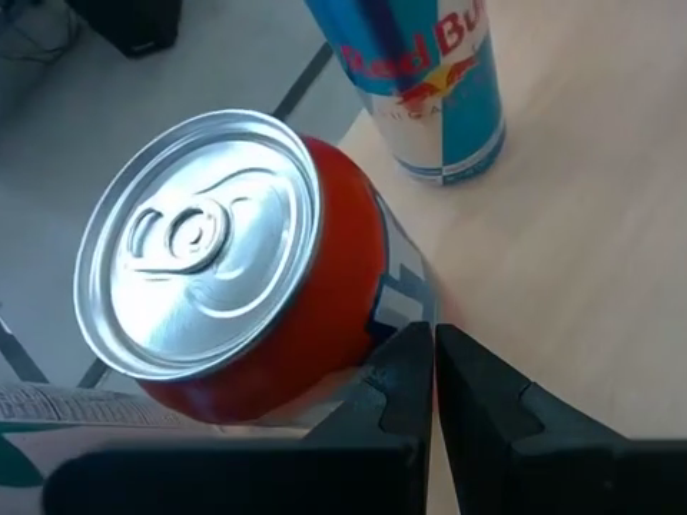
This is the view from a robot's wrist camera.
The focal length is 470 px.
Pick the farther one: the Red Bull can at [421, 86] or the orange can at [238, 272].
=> It would be the Red Bull can.
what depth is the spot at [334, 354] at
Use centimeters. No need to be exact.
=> Its depth is about 10 cm.
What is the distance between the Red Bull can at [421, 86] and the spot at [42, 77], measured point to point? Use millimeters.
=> The distance is about 2833 mm.
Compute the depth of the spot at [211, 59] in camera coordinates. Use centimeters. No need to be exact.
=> It's roughly 194 cm from the lens.
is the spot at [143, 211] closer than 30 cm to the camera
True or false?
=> True
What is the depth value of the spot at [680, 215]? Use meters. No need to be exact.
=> I'd estimate 0.16 m.
